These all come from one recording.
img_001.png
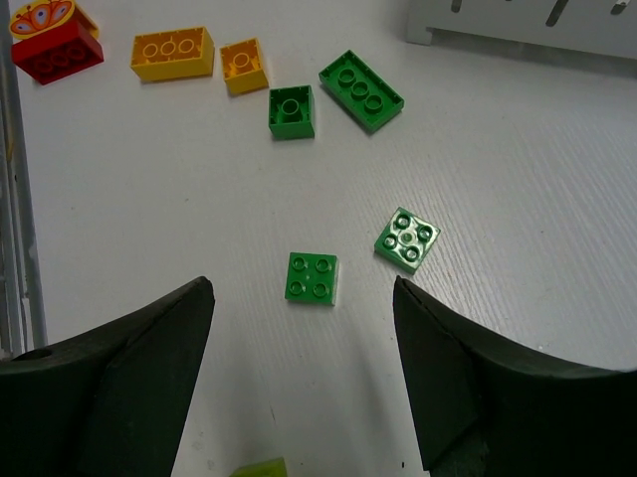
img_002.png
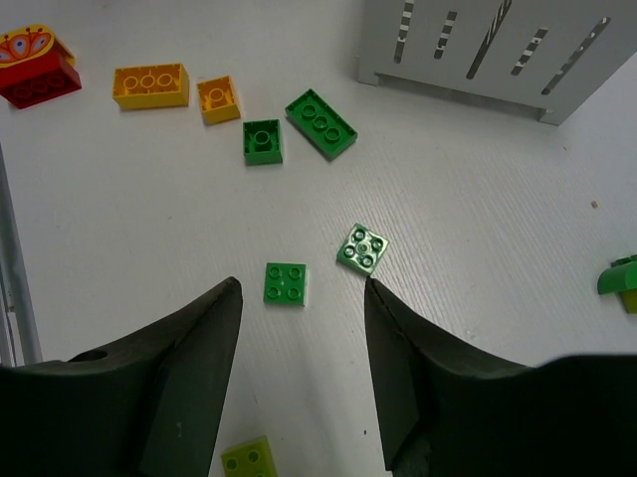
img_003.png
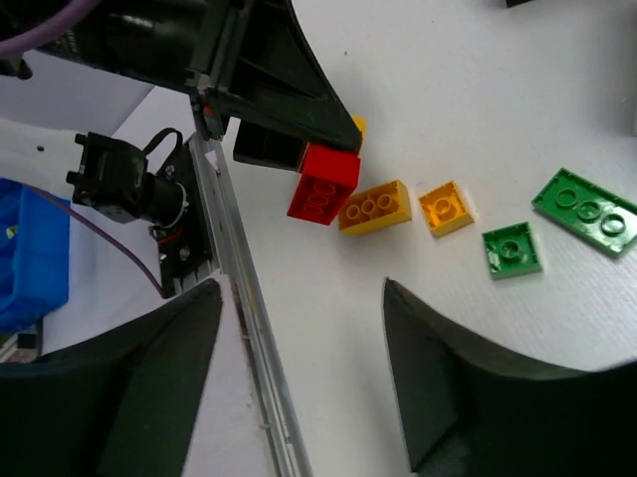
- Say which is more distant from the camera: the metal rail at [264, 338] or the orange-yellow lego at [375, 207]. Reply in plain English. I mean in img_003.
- The metal rail is farther.
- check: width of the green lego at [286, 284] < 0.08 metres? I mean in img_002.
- yes
